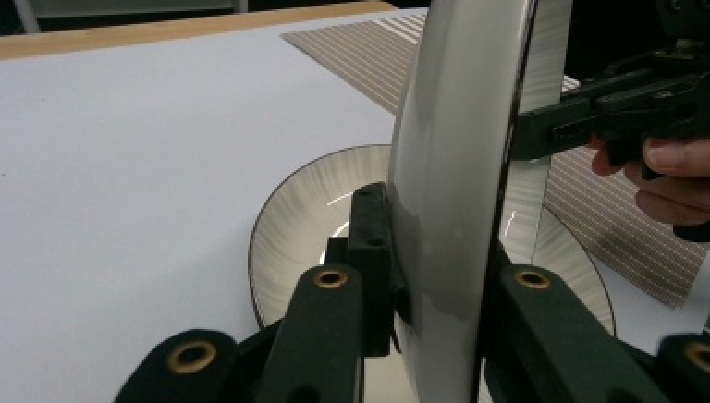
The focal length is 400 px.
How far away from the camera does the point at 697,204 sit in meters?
0.21

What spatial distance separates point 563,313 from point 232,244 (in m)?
0.20

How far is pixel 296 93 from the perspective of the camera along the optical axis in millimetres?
377

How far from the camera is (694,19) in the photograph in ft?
0.62

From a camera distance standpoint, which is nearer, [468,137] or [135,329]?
[468,137]

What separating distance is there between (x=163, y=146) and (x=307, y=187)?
0.425 ft

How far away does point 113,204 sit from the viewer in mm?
246

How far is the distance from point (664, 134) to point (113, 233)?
289 millimetres

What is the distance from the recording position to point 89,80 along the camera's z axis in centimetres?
34.1

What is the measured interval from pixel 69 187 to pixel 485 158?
271mm

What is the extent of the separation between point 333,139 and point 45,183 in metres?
0.20

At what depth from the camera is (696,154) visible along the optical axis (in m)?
0.18

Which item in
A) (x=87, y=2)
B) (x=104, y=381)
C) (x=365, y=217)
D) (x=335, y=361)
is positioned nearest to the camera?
(x=335, y=361)

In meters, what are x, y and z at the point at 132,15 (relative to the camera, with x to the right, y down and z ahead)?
(-0.829, -0.693, 1.507)

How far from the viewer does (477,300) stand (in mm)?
68

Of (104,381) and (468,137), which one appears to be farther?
(104,381)

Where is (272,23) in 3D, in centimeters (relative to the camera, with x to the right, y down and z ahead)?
(-10.5, -22.9, 51.5)

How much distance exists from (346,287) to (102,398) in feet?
0.52

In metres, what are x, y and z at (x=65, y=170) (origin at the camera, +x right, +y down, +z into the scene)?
(-0.185, -0.020, 0.261)

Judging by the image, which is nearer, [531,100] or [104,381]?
[104,381]

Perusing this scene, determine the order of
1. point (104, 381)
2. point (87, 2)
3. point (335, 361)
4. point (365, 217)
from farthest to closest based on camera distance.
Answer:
point (87, 2), point (104, 381), point (365, 217), point (335, 361)

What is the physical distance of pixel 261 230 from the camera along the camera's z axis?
0.645ft

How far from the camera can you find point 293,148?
0.32 metres
